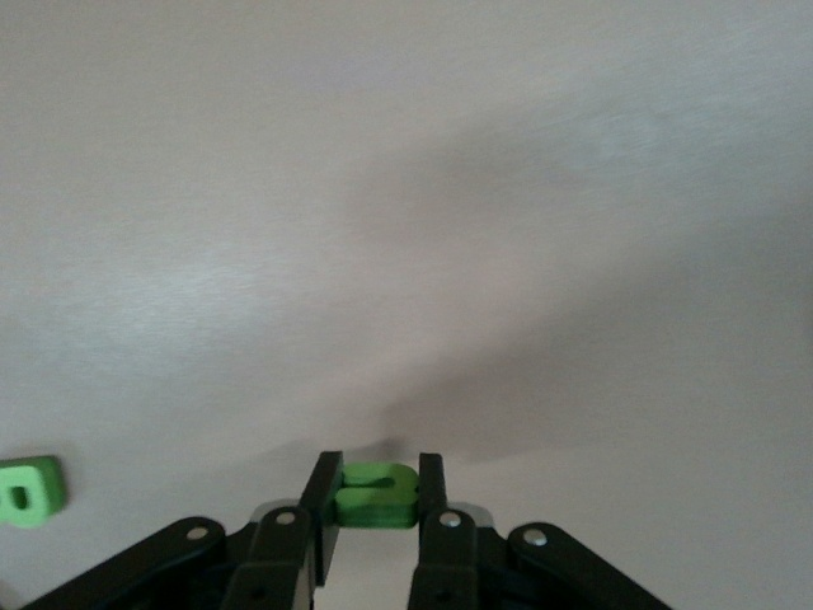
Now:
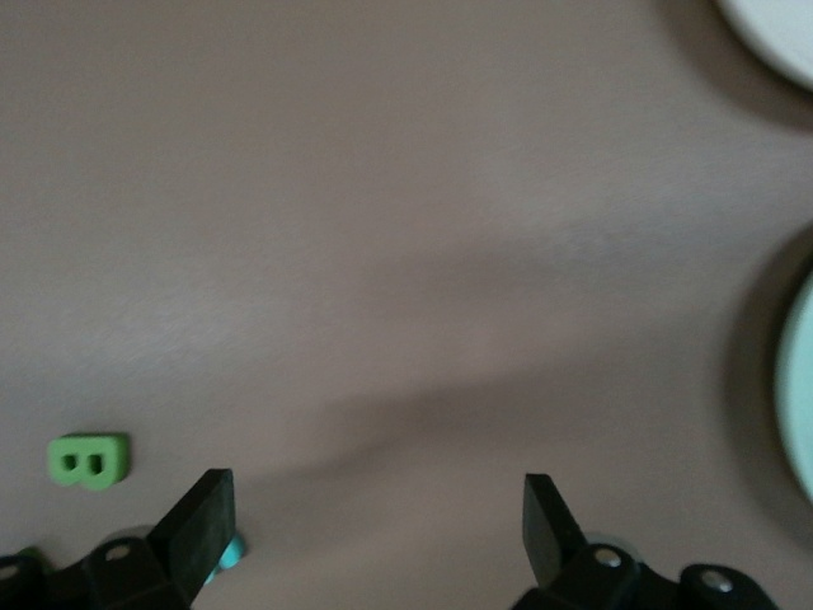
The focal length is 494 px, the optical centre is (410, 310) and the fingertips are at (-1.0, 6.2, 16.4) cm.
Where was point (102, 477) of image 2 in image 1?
[30, 512]
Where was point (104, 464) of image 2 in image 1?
[30, 497]
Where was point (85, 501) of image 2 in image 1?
[16, 540]
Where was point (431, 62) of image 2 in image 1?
out of view
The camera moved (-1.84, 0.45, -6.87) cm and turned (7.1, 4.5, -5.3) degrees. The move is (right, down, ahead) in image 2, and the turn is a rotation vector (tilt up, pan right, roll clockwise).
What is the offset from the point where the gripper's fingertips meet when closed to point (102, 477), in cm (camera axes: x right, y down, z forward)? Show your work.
Same point in image 1: (30, 512)
Lens distortion: small
Without the rotation = (30, 512) rotated by (-7.1, -4.5, 5.3) degrees = (-85, 562)
Shift in x = -85 − 102 = -187 px
Pixels from centre = -85 − 410 = -495 px
Depth = (focal length × move right − pixels from centre × move ahead) / shift = (494 × (-1.84) − (-495) × (-6.87)) / (-187) = (-908.96 − 3400.65) / (-187) = -4309.61 / (-187) = 23.0 cm
Right of the camera ≈ -14.5 cm
Down from the camera ≈ 7.9 cm
From the fingertips = (right, down, depth) − fingertips = (-14.5, 7.9, 23.0) − (-1.0, 6.2, 16.4) = (-13.5, 1.7, 6.6) cm
Is that point where the fingertips would close? no
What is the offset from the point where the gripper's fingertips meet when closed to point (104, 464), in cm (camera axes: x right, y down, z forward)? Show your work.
Same point in image 1: (30, 497)
Lens distortion: small
Without the rotation = (30, 497) rotated by (-7.1, -4.5, 5.3) degrees = (-81, 544)
Shift in x = -81 − 104 = -185 px
Pixels from centre = -81 − 410 = -491 px
Depth = (focal length × move right − pixels from centre × move ahead) / shift = (494 × (-1.84) − (-491) × (-6.87)) / (-185) = (-908.96 − 3373.17) / (-185) = -4282.13 / (-185) = 23.1 cm
Right of the camera ≈ -14.5 cm
Down from the camera ≈ 7.3 cm
From the fingertips = (right, down, depth) − fingertips = (-14.5, 7.3, 23.1) − (-1.0, 6.2, 16.4) = (-13.5, 1.1, 6.7) cm
Is that point where the fingertips would close? no
